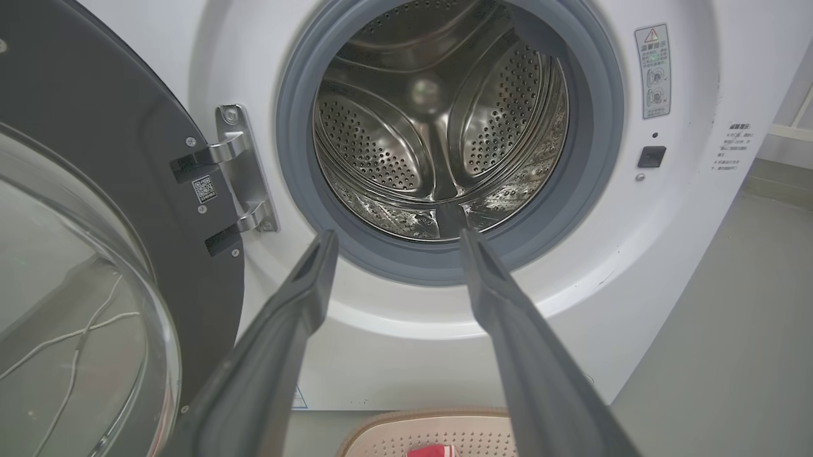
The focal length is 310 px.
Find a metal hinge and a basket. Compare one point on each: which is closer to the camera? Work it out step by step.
Metal hinge: pixel (232, 153), depth ~ 29.1 cm
Basket: pixel (472, 429), depth ~ 44.1 cm
Comparison: 29.1 < 44.1
Closer: metal hinge
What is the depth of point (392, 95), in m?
0.647
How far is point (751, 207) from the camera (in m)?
1.078
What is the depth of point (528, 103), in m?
0.673
